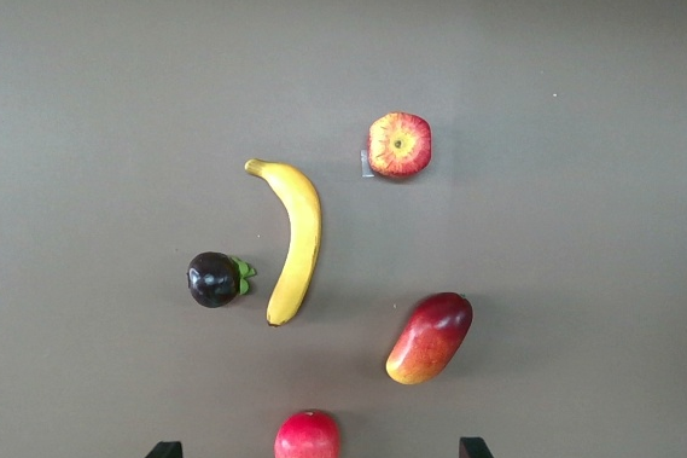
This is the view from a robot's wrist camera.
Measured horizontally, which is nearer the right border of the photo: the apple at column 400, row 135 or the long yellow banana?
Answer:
the apple
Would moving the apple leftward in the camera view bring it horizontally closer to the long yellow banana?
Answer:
yes
